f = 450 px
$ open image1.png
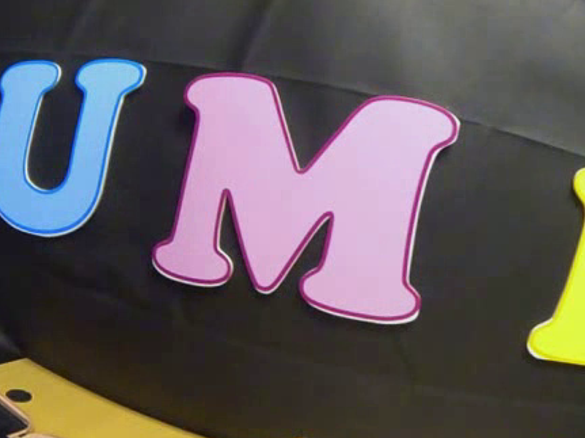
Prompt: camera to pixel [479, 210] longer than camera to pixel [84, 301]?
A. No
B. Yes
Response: A.

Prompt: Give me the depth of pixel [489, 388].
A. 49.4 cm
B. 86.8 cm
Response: A.

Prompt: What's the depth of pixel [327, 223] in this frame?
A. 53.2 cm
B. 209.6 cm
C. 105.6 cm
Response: A.

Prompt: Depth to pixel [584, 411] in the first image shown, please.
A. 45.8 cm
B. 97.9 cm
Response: A.

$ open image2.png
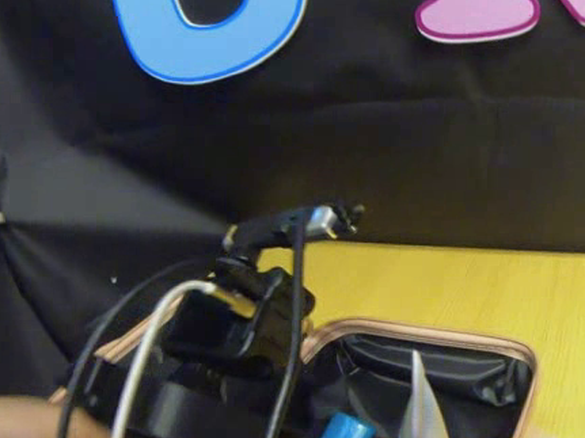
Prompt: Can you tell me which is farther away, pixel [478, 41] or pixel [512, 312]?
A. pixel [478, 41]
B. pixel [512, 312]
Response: B.

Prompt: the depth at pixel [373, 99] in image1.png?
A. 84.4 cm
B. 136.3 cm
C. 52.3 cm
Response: C.

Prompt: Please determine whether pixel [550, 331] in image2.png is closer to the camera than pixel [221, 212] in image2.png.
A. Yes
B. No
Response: A.

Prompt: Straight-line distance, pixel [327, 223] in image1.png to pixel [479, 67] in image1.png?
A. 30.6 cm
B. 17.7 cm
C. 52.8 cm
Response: A.

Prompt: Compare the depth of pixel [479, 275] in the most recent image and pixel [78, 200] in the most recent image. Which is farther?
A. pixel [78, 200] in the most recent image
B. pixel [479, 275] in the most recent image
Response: A.

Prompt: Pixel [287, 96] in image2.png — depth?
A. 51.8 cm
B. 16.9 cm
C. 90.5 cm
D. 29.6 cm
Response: A.

